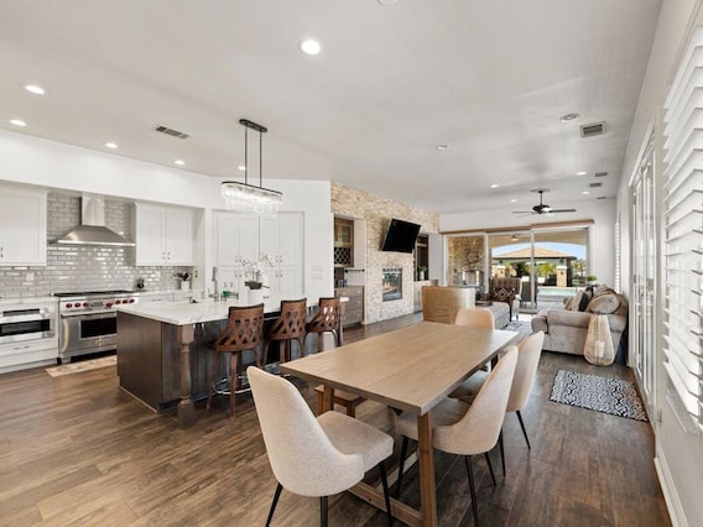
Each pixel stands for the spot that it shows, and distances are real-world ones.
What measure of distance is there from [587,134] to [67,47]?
4.80 metres

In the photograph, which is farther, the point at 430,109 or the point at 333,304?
the point at 333,304

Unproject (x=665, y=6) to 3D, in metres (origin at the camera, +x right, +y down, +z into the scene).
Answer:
(1.75, -1.43, 1.83)

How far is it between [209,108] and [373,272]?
4925 mm

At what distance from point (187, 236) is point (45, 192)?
1.86 meters

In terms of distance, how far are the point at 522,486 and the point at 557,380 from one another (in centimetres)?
223

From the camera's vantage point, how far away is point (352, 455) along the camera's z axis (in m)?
1.48

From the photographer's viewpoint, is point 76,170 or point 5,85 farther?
point 76,170

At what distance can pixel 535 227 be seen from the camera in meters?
8.58

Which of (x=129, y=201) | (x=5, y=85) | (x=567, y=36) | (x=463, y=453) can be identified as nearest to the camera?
(x=463, y=453)

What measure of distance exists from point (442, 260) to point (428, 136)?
639cm

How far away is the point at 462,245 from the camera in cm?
1001

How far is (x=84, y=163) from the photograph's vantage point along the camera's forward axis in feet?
15.0

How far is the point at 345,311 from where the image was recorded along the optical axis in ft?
22.4

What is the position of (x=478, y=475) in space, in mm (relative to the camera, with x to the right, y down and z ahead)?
(797, 1327, 2108)

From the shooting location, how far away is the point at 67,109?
3.45m

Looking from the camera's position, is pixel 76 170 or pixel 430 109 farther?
pixel 76 170

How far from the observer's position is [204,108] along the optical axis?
132 inches

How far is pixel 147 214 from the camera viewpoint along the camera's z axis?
5.59m

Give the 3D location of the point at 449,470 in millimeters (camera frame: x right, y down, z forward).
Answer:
(639, 1337, 2184)

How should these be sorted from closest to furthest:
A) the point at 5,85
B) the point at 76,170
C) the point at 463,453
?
1. the point at 463,453
2. the point at 5,85
3. the point at 76,170

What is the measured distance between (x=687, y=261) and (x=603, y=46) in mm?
1667

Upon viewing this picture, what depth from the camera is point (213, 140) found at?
4.19 meters
